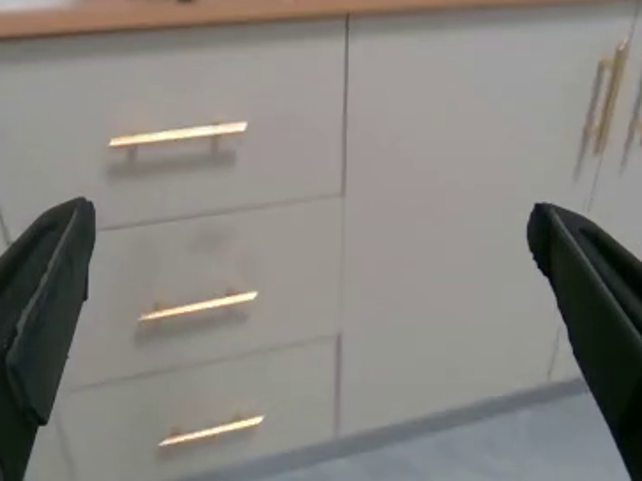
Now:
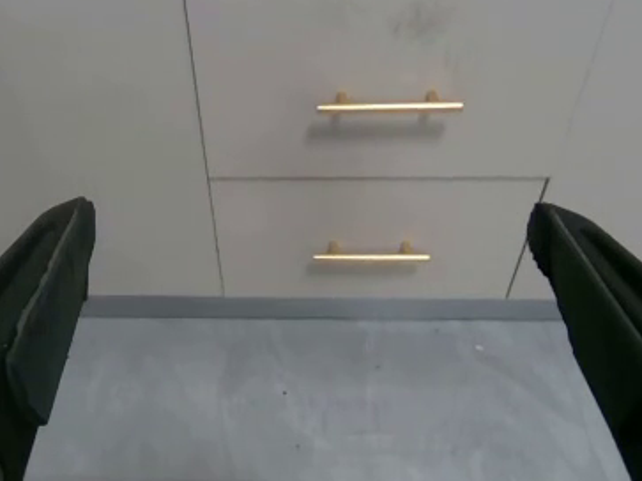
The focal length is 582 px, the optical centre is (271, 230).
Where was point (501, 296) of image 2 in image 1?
[331, 435]
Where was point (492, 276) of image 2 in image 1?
[318, 420]
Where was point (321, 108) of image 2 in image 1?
[141, 317]
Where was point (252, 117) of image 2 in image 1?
[81, 335]
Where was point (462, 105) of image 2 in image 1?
[256, 292]
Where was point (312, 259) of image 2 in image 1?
[159, 446]
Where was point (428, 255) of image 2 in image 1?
[261, 416]
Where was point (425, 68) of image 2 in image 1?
[220, 270]
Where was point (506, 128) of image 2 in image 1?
[295, 302]
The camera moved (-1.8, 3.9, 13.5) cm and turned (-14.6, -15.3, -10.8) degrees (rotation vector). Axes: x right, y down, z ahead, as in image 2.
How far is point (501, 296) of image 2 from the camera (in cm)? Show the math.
Same point in image 1: (331, 435)
Lens distortion: small
With the camera's turn undone = (331, 435) rotated by (14.6, 15.3, 10.8) degrees = (461, 308)
Parallax in x = 461 - 501 = -40 px
Pixels from centre = 461 - 271 = 190 px
Depth = (focal length * move right - pixels from centre * move ahead) / parallax = (582 * (-1.8) - 190 * 13.5) / (-40) = (-1047.6 - 2565) / (-40) = -3612.6 / (-40) = 90.3 cm
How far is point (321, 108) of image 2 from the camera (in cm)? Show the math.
Same point in image 1: (141, 317)
Lens distortion: small
With the camera's turn undone = (141, 317) rotated by (14.6, 15.3, 10.8) degrees = (299, 157)
Parallax in y = 157 - 108 = 49 px
Pixels from centre = 157 - 230 = -73 px
Depth = (focal length * move down - pixels from centre * move ahead) / parallax = (582 * 3.9 - (-73) * 13.5) / 49 = (2269.8 - (-985.5)) / 49 = 3255.3 / 49 = 66.4 cm
